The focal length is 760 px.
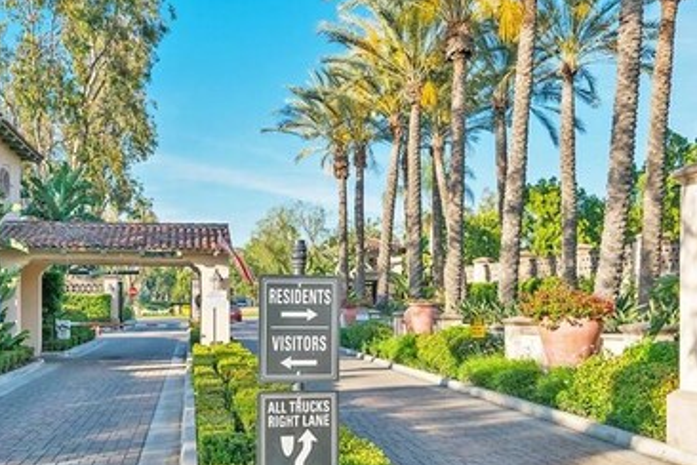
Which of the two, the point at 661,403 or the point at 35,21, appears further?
the point at 35,21

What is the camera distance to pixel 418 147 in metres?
29.4

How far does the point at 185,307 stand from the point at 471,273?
1336 inches

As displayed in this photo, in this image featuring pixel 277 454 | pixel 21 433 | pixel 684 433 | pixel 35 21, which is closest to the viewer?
pixel 277 454

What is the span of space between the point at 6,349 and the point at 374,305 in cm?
2180

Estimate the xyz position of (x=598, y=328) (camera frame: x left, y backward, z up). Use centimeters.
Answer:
(-448, -1365, -174)

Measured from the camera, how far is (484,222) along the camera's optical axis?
5920 cm

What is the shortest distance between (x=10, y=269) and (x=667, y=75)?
18.1 meters

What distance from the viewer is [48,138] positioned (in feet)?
123

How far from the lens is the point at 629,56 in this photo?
17.3 meters

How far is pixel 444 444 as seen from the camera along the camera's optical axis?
31.5 feet

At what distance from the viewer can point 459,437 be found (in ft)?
33.3

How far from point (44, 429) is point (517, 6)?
61.4 ft

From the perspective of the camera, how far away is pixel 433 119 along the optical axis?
34123mm

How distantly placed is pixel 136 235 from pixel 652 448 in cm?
1574

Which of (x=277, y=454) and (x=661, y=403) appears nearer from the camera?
(x=277, y=454)

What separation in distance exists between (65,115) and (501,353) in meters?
24.7

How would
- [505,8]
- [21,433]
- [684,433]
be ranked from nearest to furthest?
[684,433] → [21,433] → [505,8]

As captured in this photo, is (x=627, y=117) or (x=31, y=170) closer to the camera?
(x=627, y=117)

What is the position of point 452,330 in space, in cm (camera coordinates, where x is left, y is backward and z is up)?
(-254, -1855, -243)

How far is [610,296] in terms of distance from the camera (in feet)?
52.8

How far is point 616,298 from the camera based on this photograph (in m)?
16.3

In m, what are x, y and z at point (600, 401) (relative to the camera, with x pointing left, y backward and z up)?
(-3.56, -10.66, -2.39)
